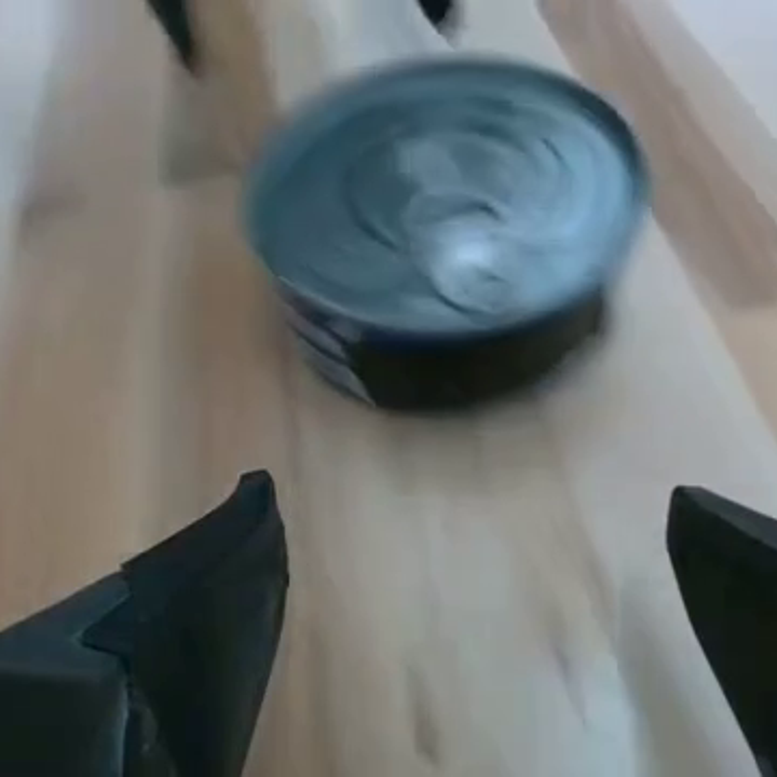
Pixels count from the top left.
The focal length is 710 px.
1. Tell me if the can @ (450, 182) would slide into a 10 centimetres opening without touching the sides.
Yes
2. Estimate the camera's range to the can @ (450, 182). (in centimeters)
14.9 centimetres
